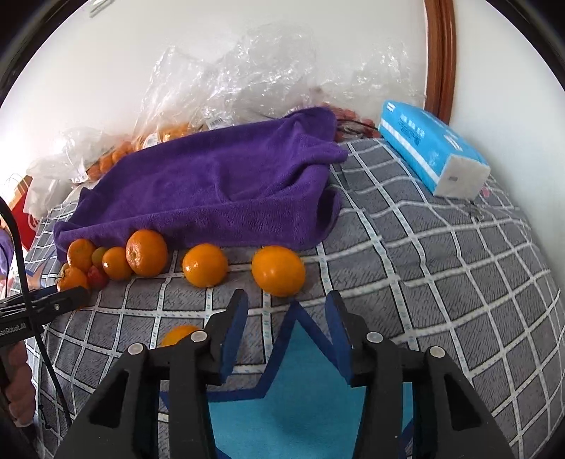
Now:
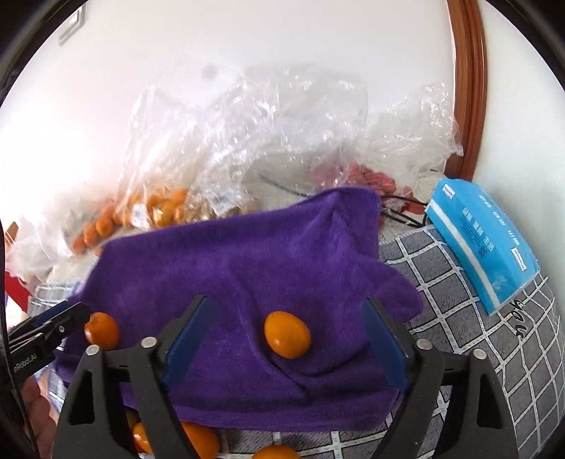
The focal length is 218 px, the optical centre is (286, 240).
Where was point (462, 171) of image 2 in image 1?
hidden
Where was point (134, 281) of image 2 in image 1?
[140, 178]
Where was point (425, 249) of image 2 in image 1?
[371, 149]
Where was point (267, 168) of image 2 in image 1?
[251, 97]
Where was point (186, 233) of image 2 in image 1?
[187, 141]
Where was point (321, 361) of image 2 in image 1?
[264, 194]
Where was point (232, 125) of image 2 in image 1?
[228, 70]
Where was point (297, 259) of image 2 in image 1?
[265, 151]
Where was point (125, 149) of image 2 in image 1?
[146, 92]
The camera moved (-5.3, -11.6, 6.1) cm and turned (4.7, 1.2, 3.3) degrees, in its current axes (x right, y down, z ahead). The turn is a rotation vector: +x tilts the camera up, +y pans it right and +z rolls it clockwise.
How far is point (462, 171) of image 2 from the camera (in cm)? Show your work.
In image 1: hidden, so can't triangulate
Depth: about 36.0 cm
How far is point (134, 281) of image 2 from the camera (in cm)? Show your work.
In image 1: (140, 178)
Lens distortion: too large to triangulate
Depth: about 22.5 cm
